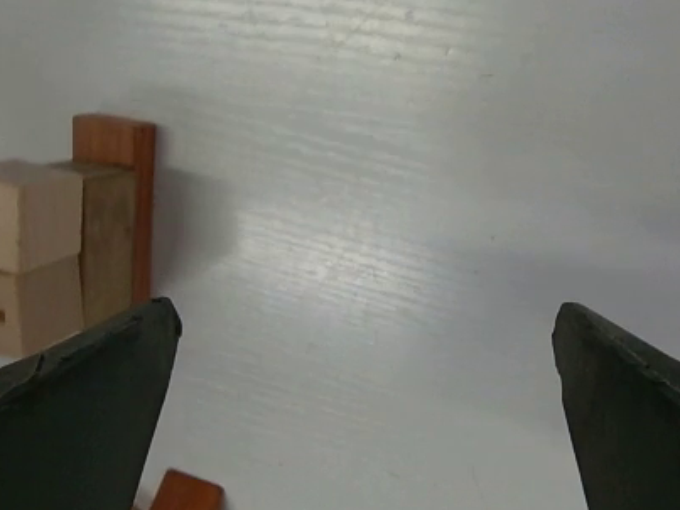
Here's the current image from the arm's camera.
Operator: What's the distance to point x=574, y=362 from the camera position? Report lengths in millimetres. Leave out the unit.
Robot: 130
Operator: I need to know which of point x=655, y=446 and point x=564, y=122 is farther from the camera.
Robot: point x=564, y=122
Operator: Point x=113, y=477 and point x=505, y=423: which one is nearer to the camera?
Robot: point x=113, y=477
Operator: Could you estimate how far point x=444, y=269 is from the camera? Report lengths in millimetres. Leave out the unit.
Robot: 248
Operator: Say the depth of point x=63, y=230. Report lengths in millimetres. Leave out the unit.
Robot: 235
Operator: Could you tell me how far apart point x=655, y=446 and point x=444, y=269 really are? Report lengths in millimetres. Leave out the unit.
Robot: 159
